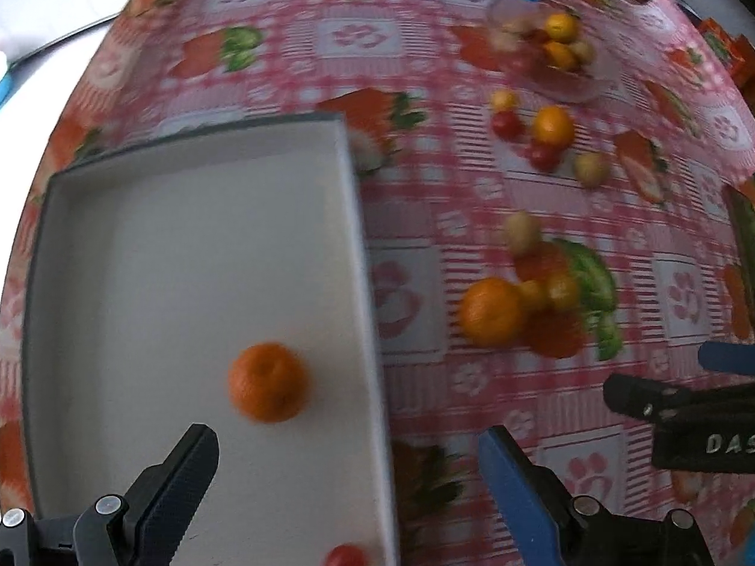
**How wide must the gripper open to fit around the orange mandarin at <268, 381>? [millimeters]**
40 millimeters

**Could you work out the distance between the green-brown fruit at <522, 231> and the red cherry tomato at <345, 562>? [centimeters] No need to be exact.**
22 centimeters

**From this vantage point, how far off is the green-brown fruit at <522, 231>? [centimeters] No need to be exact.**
21 centimeters

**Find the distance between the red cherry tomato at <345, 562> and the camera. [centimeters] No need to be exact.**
17 centimeters

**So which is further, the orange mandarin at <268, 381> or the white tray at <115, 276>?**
the white tray

